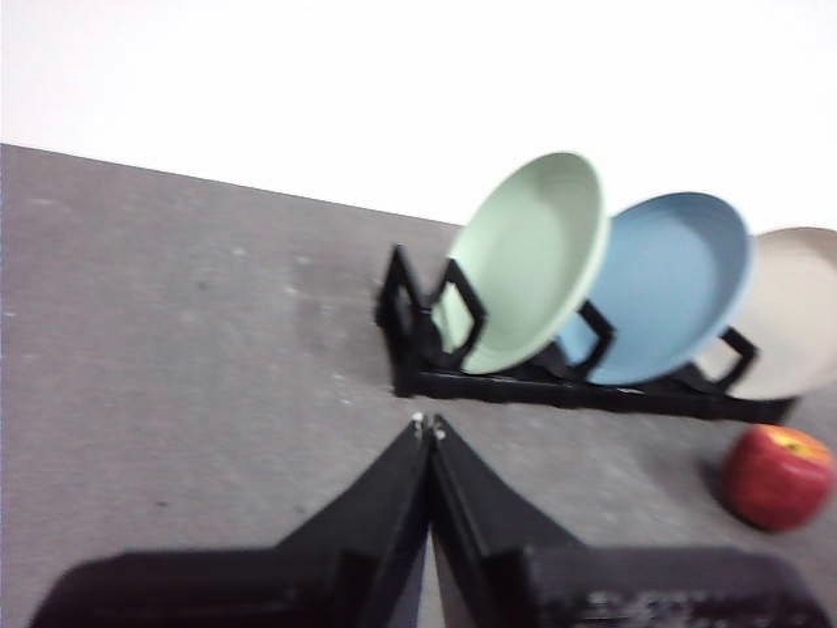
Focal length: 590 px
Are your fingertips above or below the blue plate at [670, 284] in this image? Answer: Below
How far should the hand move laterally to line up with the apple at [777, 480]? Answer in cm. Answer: 24.4 cm to the right
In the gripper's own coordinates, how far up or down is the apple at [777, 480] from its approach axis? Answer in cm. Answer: 18.3 cm down
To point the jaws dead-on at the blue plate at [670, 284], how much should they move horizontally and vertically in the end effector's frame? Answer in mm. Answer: 210 mm to the right, 85 mm down
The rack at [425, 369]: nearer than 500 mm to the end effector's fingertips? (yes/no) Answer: Yes
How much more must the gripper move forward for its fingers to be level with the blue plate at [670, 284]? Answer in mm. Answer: 380 mm
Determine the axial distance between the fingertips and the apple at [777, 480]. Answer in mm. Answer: 235 mm
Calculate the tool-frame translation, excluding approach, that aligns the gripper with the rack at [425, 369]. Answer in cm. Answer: 0.2 cm to the left, 13.6 cm down
